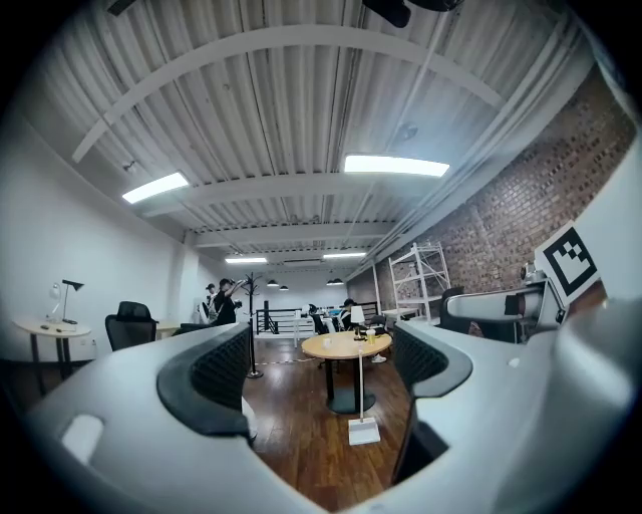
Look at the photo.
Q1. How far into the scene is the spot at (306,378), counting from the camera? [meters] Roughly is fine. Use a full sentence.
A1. Looking through the camera, the spot at (306,378) is about 1.84 meters away.

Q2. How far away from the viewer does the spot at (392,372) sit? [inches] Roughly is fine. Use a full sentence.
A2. The spot at (392,372) lies at roughly 67 inches from the camera.

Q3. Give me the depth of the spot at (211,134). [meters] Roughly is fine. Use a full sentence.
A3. The range from the camera to the spot at (211,134) is 1.18 meters.

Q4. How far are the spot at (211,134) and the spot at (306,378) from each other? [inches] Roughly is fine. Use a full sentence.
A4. The real-world distance between the spot at (211,134) and the spot at (306,378) is approximately 133 inches.

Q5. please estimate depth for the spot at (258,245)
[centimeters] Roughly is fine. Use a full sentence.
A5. The spot at (258,245) has a depth from the camera of 440 centimeters.

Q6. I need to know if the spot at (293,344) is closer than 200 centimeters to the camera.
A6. nope

